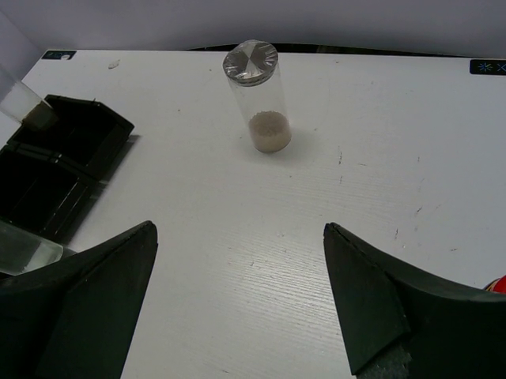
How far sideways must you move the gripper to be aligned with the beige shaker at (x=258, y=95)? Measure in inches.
Right by 0.4 in
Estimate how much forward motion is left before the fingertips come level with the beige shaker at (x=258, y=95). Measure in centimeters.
About 26.1 cm
